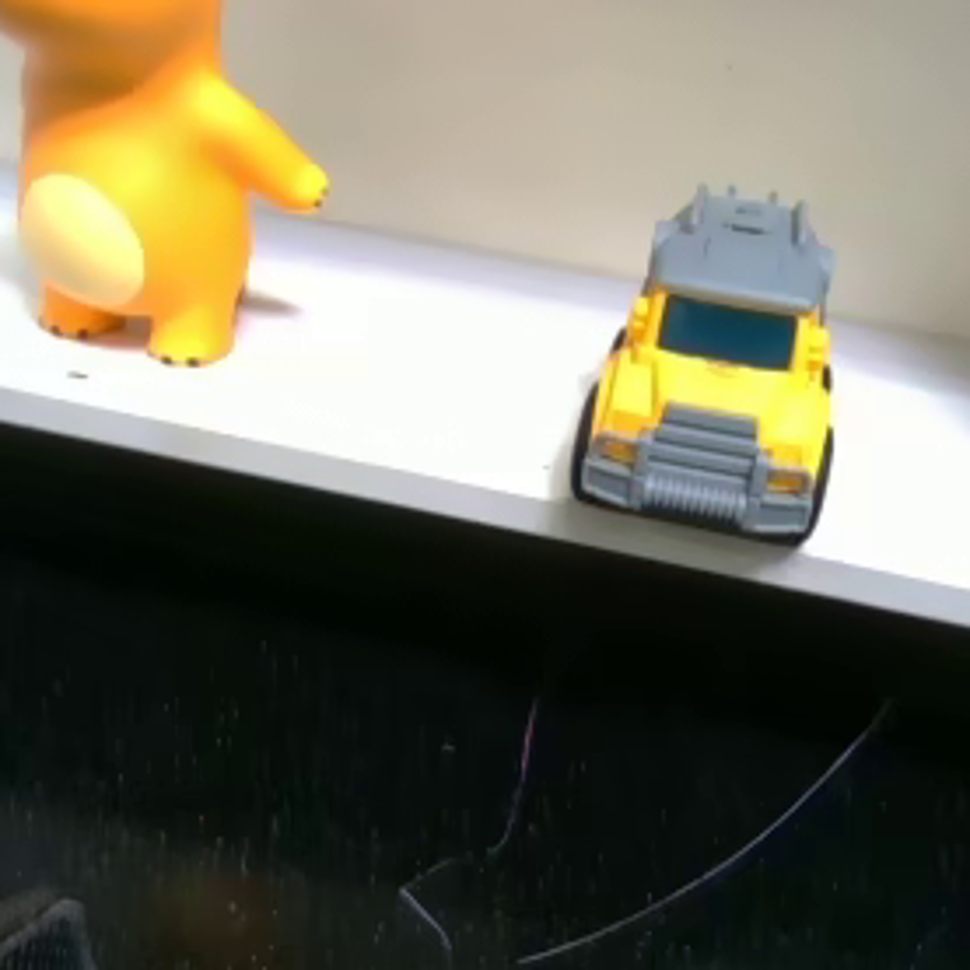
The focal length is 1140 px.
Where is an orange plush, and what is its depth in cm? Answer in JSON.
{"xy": [152, 148], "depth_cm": 30.6}
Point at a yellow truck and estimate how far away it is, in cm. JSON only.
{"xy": [705, 432], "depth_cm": 26.3}
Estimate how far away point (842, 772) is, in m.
0.37
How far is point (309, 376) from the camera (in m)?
0.35
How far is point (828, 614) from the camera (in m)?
0.45
